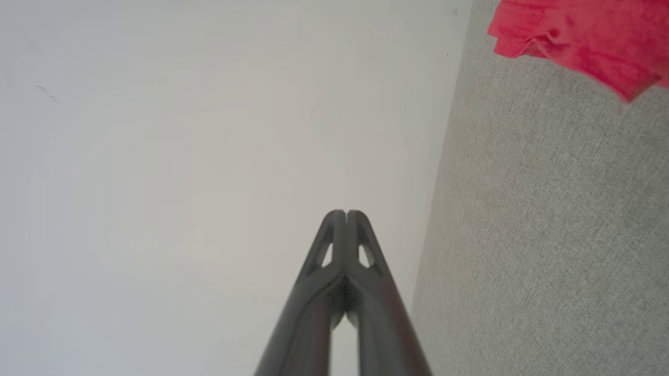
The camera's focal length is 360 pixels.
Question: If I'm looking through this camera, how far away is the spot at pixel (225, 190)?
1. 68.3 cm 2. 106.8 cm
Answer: 1.

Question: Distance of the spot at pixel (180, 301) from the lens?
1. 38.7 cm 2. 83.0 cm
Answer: 2.

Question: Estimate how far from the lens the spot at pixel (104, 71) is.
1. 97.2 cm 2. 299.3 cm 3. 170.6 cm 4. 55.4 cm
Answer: 4.

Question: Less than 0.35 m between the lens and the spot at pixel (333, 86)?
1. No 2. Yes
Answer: 1.

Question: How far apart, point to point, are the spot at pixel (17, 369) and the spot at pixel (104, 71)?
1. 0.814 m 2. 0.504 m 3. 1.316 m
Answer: 1.

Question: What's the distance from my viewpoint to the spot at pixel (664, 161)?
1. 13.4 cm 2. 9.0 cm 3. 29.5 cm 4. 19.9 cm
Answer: 1.

